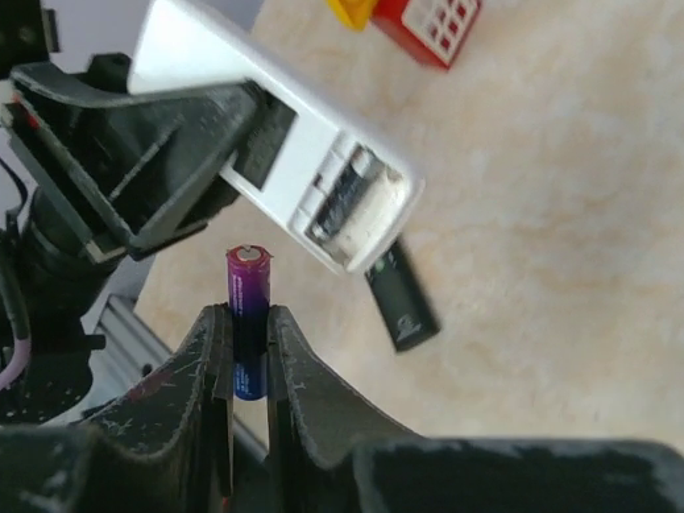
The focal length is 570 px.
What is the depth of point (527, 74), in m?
0.44
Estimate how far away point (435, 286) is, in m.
0.45
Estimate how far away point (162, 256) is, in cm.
72.8
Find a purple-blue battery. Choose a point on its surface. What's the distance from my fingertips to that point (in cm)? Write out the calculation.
Where the fingertips would meet: at (249, 314), depth ≈ 14.9 cm
Purple-blue battery: at (247, 259), depth ≈ 13.2 cm
Forward = object depth - fingertip depth = 13.2 - 14.9 = -1.7 cm
Right of the fingertips ≈ 0.0 cm
Down from the fingertips ≈ -1.5 cm
Total distance = √(forward² + right² + down²) = √((-1.7)² + 0.0² + (-1.5)²) = 2.3 cm
